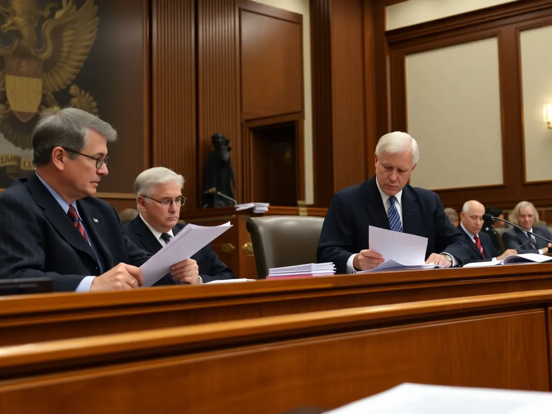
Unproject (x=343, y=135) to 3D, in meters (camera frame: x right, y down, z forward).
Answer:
(0.89, -0.95, 9.11)

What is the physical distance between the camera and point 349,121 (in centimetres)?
925

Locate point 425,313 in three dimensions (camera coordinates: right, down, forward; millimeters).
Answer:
(328, 235, 1510)

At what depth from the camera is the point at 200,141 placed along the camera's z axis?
314 inches

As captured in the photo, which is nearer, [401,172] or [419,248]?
[419,248]

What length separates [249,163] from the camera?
8.48 metres

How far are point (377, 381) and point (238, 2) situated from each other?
25.5 ft

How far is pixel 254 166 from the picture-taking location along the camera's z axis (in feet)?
28.1

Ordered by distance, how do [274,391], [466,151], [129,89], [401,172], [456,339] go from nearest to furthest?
1. [274,391]
2. [456,339]
3. [401,172]
4. [129,89]
5. [466,151]

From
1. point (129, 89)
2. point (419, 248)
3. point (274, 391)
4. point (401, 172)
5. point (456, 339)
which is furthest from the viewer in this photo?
point (129, 89)

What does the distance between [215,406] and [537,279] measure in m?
1.18

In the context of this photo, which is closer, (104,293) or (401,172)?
(104,293)

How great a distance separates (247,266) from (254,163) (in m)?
2.45

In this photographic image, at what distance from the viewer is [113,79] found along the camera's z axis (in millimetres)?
7303

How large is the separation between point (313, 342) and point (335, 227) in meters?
2.01

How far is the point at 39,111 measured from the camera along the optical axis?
22.1 feet

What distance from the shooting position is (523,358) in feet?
5.57

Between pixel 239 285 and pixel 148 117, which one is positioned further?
pixel 148 117

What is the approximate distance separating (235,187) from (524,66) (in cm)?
395

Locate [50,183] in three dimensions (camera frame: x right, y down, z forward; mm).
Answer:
(-777, -80, 2364)

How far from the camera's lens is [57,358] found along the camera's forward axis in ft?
3.12

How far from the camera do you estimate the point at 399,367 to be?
1.39 metres

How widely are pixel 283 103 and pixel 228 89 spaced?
948mm
